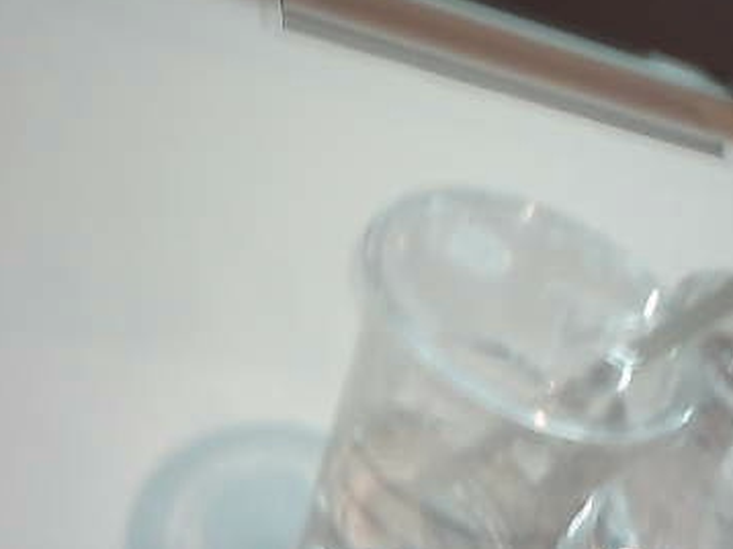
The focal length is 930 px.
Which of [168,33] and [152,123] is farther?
[168,33]

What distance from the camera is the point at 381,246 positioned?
23.4 centimetres

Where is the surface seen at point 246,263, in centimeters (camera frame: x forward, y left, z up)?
(42.7, 5.3, 0.5)

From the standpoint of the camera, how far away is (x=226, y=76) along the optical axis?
0.563 m

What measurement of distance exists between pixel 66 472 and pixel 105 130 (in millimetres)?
214

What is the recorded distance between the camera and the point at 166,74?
0.541 metres

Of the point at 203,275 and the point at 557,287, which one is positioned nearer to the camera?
the point at 557,287

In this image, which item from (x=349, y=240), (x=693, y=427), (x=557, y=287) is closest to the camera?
(x=557, y=287)

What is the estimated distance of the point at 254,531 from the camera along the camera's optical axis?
1.037 ft

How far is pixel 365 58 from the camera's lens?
0.657m

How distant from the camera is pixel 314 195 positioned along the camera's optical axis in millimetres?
491

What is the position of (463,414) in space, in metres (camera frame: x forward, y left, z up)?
(0.211, -0.022, -0.032)

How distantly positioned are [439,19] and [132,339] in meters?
0.493

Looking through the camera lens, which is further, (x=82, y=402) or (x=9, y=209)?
(x=9, y=209)

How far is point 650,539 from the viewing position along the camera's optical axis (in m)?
0.308

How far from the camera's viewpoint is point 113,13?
1.897ft

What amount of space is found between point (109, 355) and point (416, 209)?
6.31 inches

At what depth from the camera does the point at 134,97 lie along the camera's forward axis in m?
0.510

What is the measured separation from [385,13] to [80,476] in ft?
1.702

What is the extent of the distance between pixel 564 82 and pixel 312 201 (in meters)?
0.355

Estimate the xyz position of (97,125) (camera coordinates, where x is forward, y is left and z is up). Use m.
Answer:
(0.477, 0.133, 0.074)

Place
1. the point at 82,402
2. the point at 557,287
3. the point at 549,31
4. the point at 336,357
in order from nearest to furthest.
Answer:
the point at 557,287 → the point at 82,402 → the point at 336,357 → the point at 549,31
